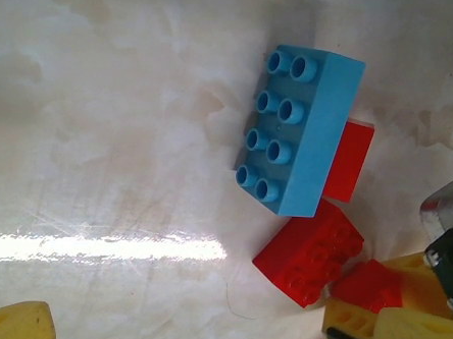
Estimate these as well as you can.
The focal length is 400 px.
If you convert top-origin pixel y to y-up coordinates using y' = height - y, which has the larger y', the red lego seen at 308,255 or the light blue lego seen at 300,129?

The light blue lego

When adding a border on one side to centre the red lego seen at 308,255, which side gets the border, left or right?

Right

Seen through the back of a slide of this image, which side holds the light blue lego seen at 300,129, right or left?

Left

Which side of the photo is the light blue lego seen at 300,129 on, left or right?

Right

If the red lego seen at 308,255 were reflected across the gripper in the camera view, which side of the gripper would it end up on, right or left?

Left

